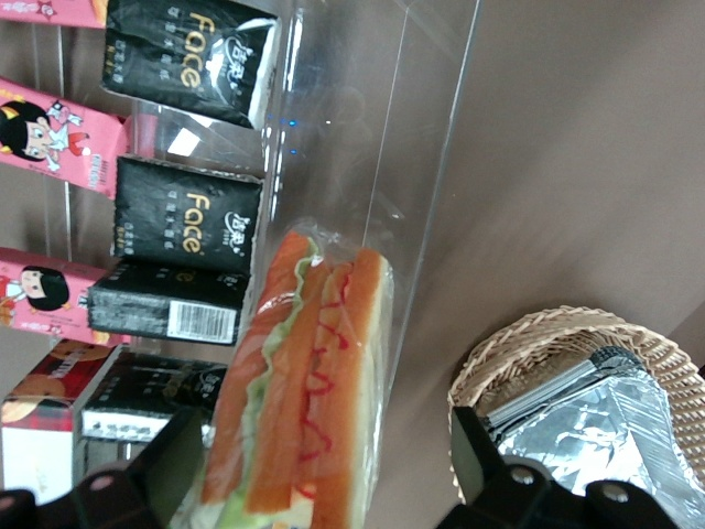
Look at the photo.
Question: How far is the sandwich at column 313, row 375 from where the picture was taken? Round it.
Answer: 0.14 metres

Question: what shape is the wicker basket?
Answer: round

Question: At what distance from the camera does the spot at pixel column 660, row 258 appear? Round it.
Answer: 0.38 metres

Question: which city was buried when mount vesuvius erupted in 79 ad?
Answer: pompeii was buried, along with nearby towns like herculaneum.

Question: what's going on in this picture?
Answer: a robot gripper is over a beige surface with a clear plastic container holding small pink and black packets and a wrapped sandwich, next to a wicker basket with a silvery packet in it.

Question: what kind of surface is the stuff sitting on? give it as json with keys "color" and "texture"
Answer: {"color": "beige-grey", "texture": "smooth"}

